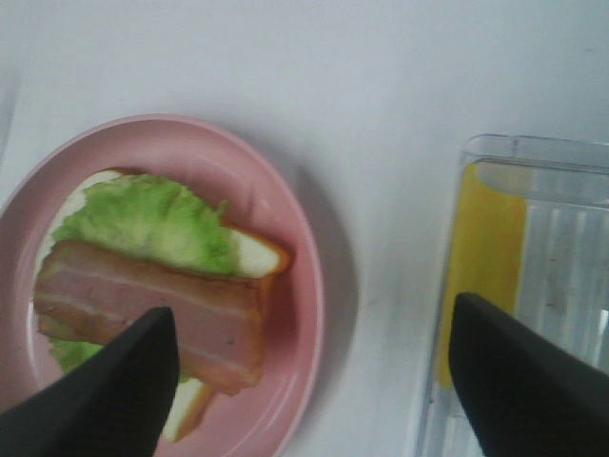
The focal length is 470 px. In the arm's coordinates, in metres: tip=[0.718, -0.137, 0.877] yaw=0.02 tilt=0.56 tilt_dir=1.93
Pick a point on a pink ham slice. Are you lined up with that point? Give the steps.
Pink ham slice: pixel (91, 290)
Spot straight below the gripper: (350, 309)
Gap right in the image ≈ -0.132 m
Gap up in the image ≈ 0.010 m
Image right, in the arm's axes = (cos(yaw), sin(yaw)) = (cos(0.02), sin(0.02)) = (1.000, 0.020)
Image up, in the arm's axes = (-sin(yaw), cos(yaw)) = (-0.020, 1.000)
Move = gap right * image right + gap up * image up = -0.132 * (1.000, 0.020) + 0.010 * (-0.020, 1.000) = (-0.132, 0.007) m
New position = tip + move = (0.718, -0.137) + (-0.132, 0.007) = (0.586, -0.130) m
Length of the move = sqrt((-0.132)^2 + 0.007^2) = 0.132 m
Lined up (within 0.02 m)? 0.132 >= 0.02, so no
